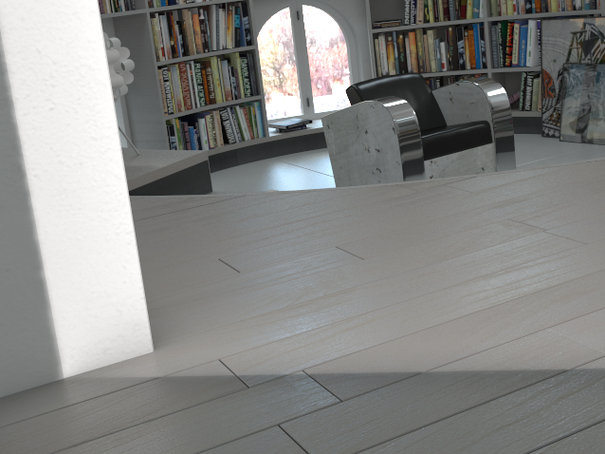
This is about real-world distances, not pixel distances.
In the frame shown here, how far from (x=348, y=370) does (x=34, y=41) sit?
0.72m

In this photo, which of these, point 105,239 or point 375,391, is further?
point 105,239

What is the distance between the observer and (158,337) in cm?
157

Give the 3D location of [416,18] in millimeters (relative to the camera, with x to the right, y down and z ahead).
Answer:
(906, -1645, 6556)

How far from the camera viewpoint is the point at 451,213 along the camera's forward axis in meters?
2.13

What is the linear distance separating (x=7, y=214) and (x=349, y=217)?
1.04m

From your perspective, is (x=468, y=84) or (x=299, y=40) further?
(x=299, y=40)

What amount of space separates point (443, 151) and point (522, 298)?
3.07m

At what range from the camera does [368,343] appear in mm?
1443

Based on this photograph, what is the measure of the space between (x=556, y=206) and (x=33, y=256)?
1276mm

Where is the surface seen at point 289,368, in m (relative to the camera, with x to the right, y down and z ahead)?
(-0.02, 0.23, 1.38)

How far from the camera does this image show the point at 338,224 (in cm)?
215

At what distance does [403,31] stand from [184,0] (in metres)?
1.83

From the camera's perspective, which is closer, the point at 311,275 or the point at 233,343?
the point at 233,343

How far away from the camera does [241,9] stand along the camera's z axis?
6364 mm

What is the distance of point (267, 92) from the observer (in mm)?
32892

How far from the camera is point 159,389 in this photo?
1363mm

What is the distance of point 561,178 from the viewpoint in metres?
2.33

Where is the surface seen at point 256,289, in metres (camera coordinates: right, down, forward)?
(-0.10, 0.13, 1.76)

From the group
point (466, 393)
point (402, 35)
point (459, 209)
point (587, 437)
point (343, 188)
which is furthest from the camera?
point (402, 35)

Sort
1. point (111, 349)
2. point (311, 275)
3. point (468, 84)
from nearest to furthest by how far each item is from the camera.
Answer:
point (111, 349)
point (311, 275)
point (468, 84)

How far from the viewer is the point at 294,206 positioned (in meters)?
2.37

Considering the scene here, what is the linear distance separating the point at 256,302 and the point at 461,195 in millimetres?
826
